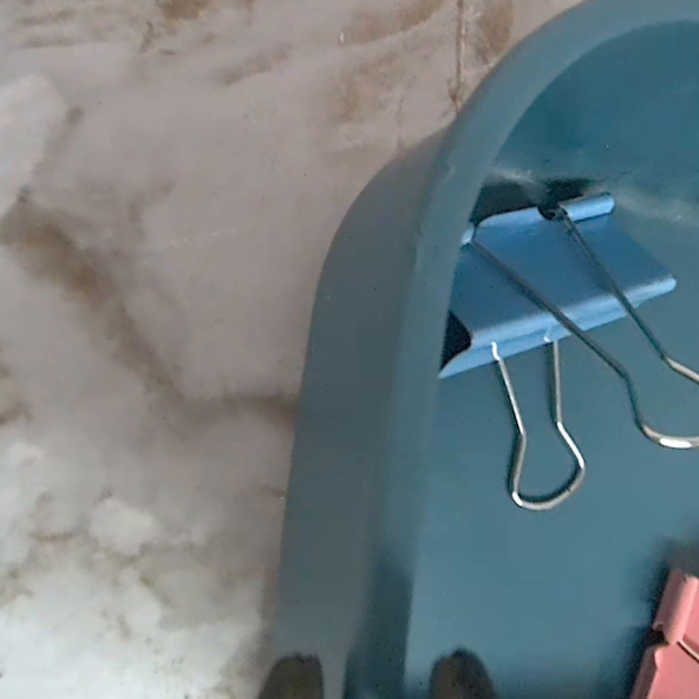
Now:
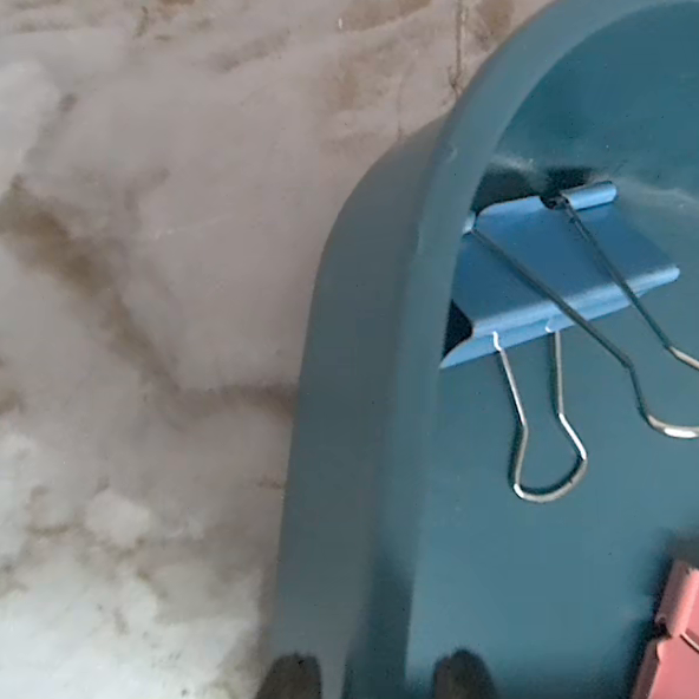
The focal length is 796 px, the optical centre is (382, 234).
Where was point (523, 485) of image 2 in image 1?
[521, 493]
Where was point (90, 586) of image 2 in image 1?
[94, 592]
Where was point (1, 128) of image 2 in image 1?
[9, 141]
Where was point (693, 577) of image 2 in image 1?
[690, 585]
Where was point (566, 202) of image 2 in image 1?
[564, 213]
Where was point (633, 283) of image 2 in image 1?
[630, 295]
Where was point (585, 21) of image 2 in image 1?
[580, 41]
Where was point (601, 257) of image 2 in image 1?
[598, 269]
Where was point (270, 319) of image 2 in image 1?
[272, 329]
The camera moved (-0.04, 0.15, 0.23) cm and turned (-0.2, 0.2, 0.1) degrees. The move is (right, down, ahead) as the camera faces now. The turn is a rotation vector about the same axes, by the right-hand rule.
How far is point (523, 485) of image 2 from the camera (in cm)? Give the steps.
Same point in image 1: (521, 493)
Lens distortion: small, but non-square pixels can throw off triangulation
Depth by eye ≈ 16.8 cm
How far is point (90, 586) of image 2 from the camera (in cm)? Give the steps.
Same point in image 1: (94, 592)
Lens distortion: small, but non-square pixels can throw off triangulation
Depth by eye ≈ 13.4 cm
